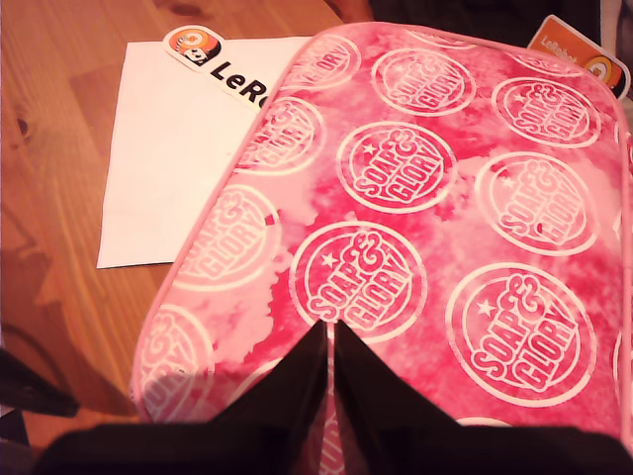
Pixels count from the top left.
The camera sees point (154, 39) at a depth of 39.1 centimetres.
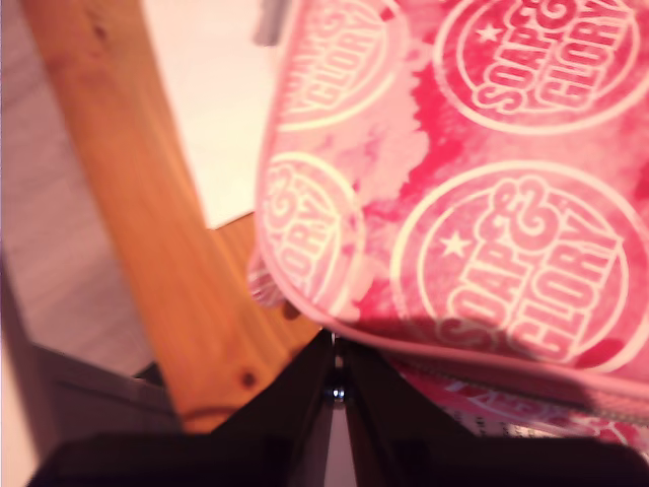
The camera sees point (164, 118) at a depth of 27.1 centimetres.
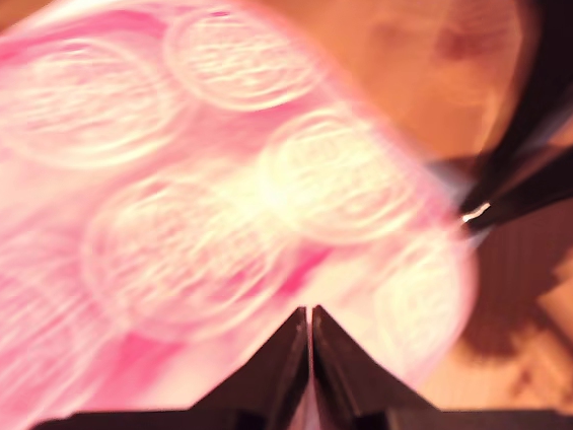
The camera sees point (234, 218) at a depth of 23.7 centimetres.
